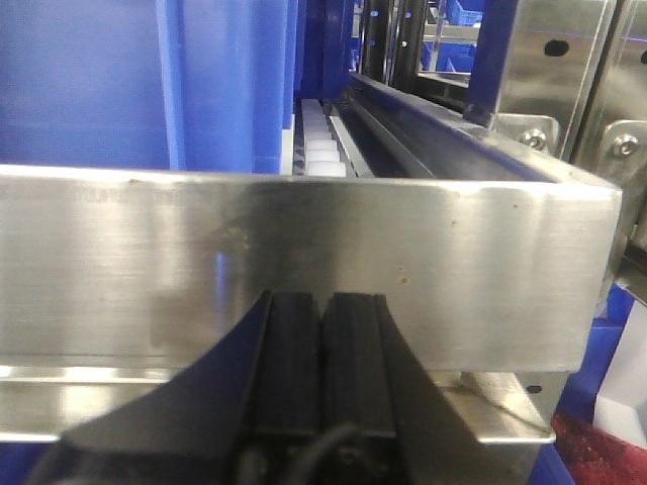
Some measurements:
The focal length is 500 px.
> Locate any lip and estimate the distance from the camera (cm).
[304, 263], 15 centimetres
